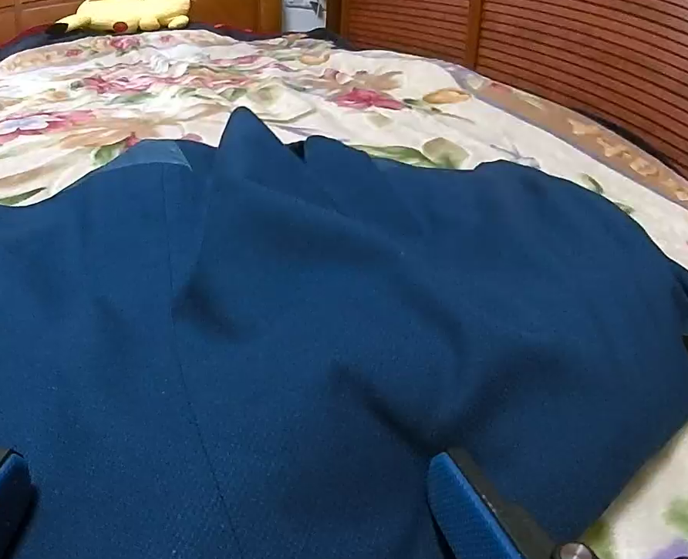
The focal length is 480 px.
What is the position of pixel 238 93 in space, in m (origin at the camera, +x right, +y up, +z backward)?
(-0.145, 0.282, -0.668)

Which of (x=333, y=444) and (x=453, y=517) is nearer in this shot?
(x=453, y=517)

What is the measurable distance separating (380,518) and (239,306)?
0.092 metres

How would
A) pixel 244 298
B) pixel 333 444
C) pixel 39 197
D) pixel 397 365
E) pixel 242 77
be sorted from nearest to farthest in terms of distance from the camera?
pixel 333 444 < pixel 397 365 < pixel 244 298 < pixel 39 197 < pixel 242 77

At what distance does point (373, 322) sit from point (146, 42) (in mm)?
1342

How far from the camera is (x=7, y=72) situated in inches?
36.57

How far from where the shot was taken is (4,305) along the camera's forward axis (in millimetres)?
159

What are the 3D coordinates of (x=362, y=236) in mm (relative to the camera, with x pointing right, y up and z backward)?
(8, 17, -191)

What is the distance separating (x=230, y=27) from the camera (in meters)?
1.428

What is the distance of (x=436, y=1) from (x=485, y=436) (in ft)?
4.182

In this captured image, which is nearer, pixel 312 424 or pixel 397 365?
pixel 312 424

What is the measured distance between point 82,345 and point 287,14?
1.875 meters

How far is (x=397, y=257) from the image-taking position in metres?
0.185

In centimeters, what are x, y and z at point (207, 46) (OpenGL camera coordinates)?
(-34.2, 65.6, -117.4)

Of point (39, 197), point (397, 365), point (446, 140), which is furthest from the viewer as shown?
point (446, 140)

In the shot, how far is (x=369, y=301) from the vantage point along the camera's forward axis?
171mm

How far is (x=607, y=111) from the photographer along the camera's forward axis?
0.794 meters

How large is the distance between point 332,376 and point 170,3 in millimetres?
1562

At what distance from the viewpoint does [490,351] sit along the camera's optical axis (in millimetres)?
154

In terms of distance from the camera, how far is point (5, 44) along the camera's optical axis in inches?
42.16

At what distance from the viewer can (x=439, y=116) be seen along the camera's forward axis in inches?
26.23

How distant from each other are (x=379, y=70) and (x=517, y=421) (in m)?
0.869

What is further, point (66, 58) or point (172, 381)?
point (66, 58)
